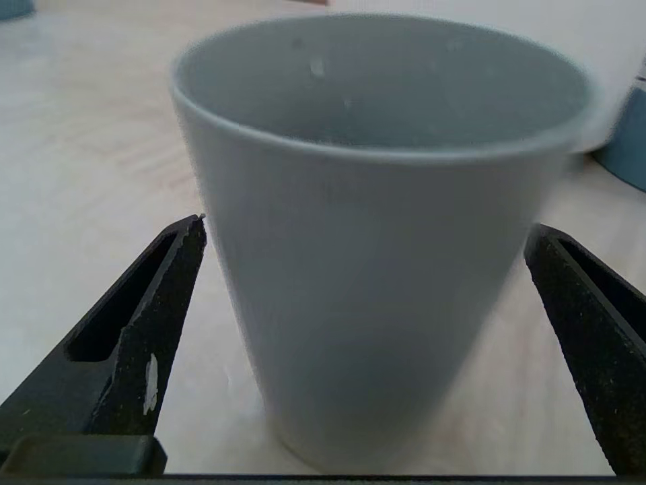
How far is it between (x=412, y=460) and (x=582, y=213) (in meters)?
0.179

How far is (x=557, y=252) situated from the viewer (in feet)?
0.366

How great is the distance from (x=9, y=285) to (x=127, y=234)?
55mm

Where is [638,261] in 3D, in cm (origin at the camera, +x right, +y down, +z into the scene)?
(15.0, 0.9, 20.5)

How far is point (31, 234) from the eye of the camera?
22.3cm

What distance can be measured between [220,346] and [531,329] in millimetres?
116

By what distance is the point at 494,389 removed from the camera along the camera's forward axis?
143 mm

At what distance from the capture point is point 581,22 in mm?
209

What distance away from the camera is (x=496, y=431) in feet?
0.429

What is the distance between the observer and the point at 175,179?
0.264 m

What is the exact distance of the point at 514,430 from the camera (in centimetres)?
13.1

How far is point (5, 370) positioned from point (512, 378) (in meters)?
0.179

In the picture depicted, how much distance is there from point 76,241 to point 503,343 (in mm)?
201

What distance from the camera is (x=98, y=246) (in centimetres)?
21.4

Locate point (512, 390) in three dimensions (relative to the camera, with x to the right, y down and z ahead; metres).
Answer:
(0.062, 0.049, 0.142)

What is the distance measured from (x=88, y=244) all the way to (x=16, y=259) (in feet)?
0.106

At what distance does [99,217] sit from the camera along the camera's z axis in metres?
0.233

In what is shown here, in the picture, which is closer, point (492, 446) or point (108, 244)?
point (492, 446)

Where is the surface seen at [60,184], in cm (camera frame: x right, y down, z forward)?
(-15.7, -3.5, 26.1)

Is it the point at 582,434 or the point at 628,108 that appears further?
the point at 628,108
